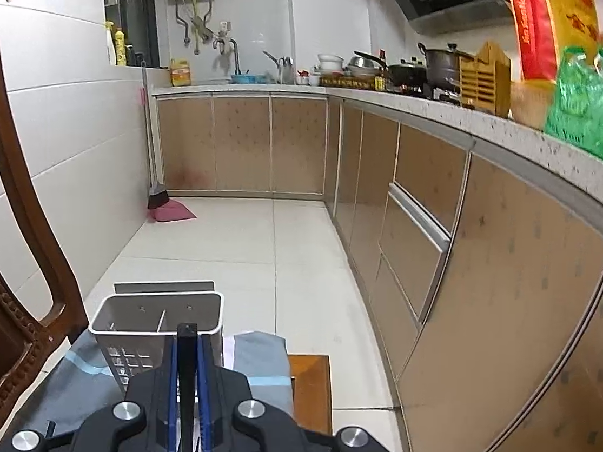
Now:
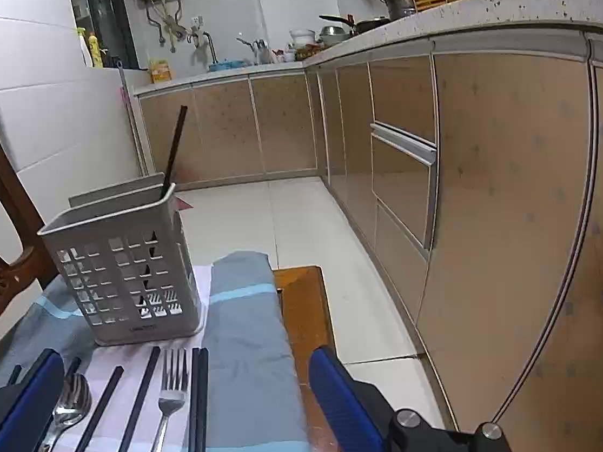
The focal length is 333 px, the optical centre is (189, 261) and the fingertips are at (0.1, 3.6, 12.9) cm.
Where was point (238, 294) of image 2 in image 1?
[258, 382]
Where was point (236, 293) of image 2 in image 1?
[257, 380]
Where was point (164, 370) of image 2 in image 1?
out of view
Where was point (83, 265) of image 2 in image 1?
[130, 360]
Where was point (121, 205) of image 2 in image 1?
[174, 312]
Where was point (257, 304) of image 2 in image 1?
[274, 393]
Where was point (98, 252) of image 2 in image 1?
[148, 355]
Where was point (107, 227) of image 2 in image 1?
[161, 339]
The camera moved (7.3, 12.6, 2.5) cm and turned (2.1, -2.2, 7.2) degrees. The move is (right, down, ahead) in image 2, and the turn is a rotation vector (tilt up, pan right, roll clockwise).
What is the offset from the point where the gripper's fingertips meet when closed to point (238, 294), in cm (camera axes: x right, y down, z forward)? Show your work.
Same point in image 1: (258, 382)
Lens distortion: too large to triangulate
Depth by eye ≈ 39.1 cm
Right of the camera ≈ 5.9 cm
Down from the camera ≈ 4.0 cm
From the fingertips = (right, down, depth) - fingertips = (5.9, 4.0, 39.1) - (0.1, 3.6, 12.9) = (5.8, 0.4, 26.2) cm
Would the fingertips close on that exact spot? no
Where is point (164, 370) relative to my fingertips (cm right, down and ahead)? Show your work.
Same point in image 1: out of view, so can't triangulate
Depth by eye ≈ 32.2 cm
Right of the camera ≈ -2.5 cm
Down from the camera ≈ 11.0 cm
From the fingertips = (right, down, depth) - fingertips = (-2.5, 11.0, 32.2) - (0.1, 3.6, 12.9) = (-2.6, 7.4, 19.3) cm
Would the fingertips close on that exact spot? no
